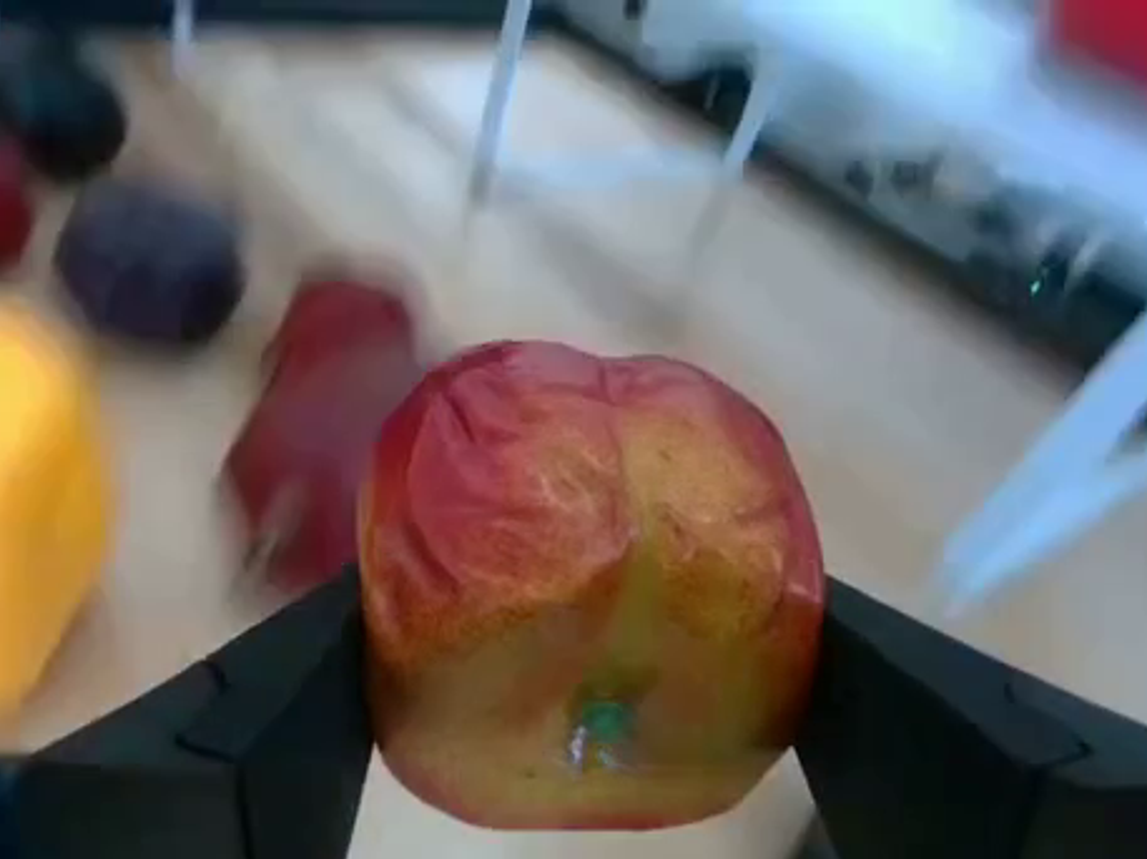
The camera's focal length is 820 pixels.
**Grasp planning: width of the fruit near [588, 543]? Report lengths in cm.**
It measures about 4.8 centimetres.

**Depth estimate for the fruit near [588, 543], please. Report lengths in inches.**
The camera is 3.1 inches from the fruit near [588, 543].

